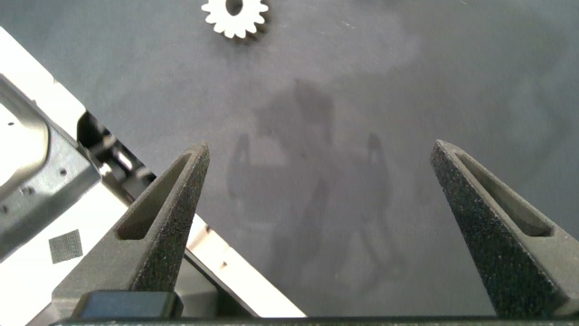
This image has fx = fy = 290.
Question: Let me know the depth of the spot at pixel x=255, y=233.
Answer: About 25 cm

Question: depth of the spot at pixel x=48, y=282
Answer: About 28 cm

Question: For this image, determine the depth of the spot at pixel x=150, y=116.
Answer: About 24 cm

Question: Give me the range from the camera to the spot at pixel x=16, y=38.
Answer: About 23 cm

